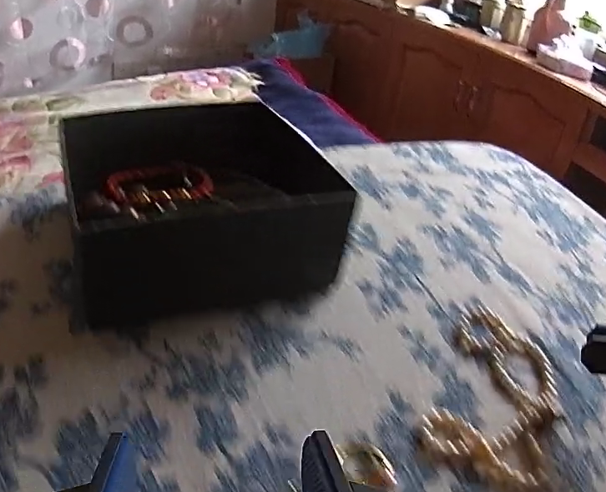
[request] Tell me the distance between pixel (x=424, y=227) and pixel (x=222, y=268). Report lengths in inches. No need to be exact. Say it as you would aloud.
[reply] seven inches
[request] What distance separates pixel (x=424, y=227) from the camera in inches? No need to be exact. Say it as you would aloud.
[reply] thirteen inches
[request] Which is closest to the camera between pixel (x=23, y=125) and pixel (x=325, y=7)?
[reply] pixel (x=23, y=125)
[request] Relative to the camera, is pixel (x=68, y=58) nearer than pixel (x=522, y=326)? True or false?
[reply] false
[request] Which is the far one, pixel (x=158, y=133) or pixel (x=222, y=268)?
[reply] pixel (x=158, y=133)
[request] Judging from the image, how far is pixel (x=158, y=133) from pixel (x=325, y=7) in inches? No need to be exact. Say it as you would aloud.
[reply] seventy-four inches
